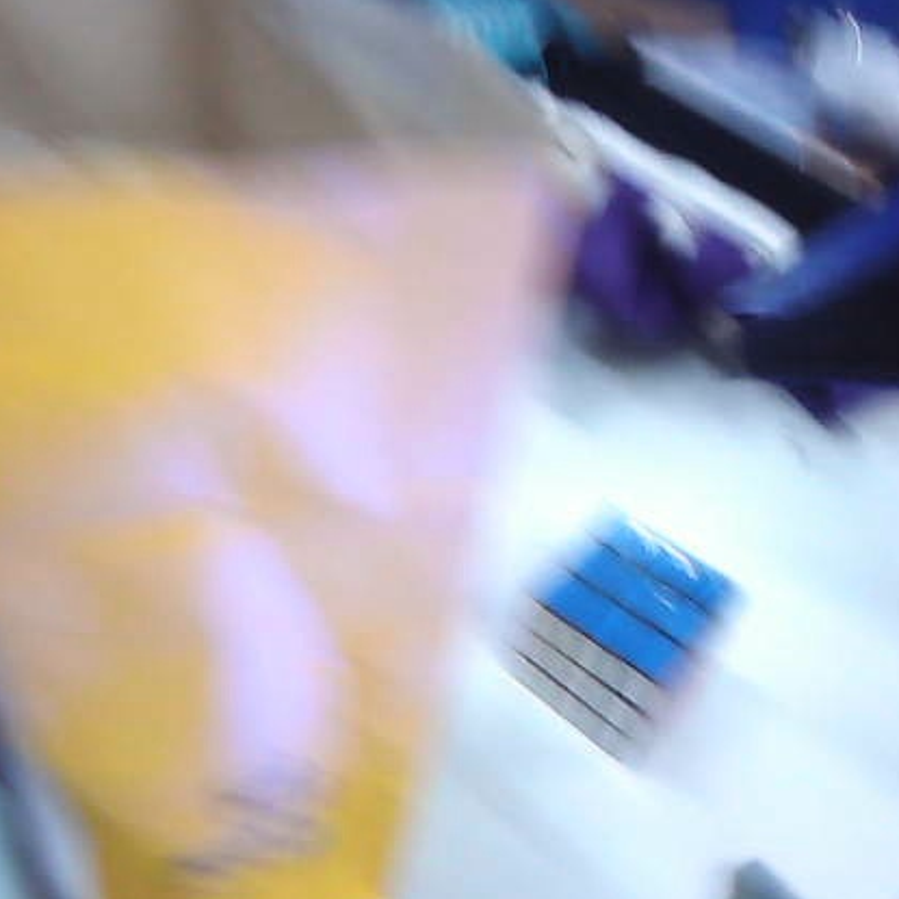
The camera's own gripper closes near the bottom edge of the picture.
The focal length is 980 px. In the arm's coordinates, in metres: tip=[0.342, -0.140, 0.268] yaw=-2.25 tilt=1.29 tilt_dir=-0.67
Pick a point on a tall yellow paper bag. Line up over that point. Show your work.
Tall yellow paper bag: pixel (178, 542)
Going straight down, the gripper lands: below the picture
Offset right in the picture ≈ -0.032 m
Offset up in the picture ≈ 0.070 m
Picture right, in the arm's axes = (cos(yaw), sin(yaw)) = (cos(-2.25), sin(-2.25)) = (-0.628, -0.778)
Picture up, in the arm's axes = (-sin(yaw), cos(yaw)) = (0.778, -0.628)
Move = offset right × picture right + offset up × picture up = -0.032 × (-0.628, -0.778) + 0.070 × (0.778, -0.628) = (0.075, -0.019) m
Goal = tip + move = (0.342, -0.140) + (0.075, -0.019) = (0.417, -0.159) m
Length of the move = √(0.075² + (-0.019)²) = 0.077 m
Already lined up (within 0.02 m)? 0.077 ≥ 0.02, so no
